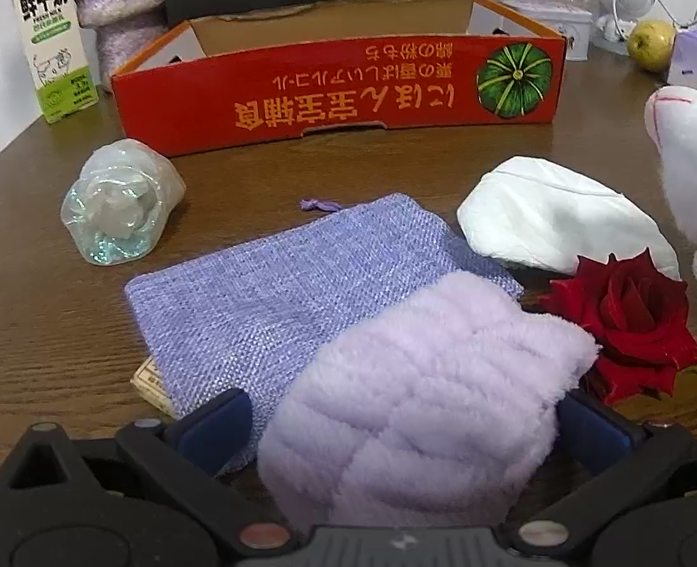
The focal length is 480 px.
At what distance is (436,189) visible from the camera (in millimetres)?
264

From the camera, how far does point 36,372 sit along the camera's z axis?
0.603 ft

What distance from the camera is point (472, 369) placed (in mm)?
113

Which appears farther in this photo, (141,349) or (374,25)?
(374,25)

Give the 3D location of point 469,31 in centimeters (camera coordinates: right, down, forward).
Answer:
(13.1, -28.6, 47.2)

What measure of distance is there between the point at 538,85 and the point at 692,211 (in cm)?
24.7

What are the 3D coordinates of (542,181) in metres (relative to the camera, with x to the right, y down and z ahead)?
(0.088, -0.047, 0.203)

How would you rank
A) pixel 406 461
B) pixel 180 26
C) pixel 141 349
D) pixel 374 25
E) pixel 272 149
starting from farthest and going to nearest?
pixel 374 25 → pixel 180 26 → pixel 272 149 → pixel 141 349 → pixel 406 461

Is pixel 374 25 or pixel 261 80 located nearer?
pixel 261 80

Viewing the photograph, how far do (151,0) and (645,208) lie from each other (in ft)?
1.78

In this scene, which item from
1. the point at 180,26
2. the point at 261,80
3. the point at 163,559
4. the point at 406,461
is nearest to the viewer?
the point at 163,559

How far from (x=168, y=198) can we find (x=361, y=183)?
0.11 m

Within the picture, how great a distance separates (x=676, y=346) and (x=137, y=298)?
8.47 inches

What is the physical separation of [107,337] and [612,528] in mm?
206

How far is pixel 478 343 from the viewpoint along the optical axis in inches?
4.70

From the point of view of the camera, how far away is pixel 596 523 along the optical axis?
5.8 cm

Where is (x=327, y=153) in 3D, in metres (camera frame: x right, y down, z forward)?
(-0.015, -0.086, 0.307)

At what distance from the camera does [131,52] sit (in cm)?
48.9

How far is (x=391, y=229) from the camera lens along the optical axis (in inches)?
8.68

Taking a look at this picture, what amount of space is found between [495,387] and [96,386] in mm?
158

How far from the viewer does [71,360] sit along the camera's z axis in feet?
0.62

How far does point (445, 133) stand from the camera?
32.2cm

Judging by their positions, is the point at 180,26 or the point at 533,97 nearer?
the point at 533,97
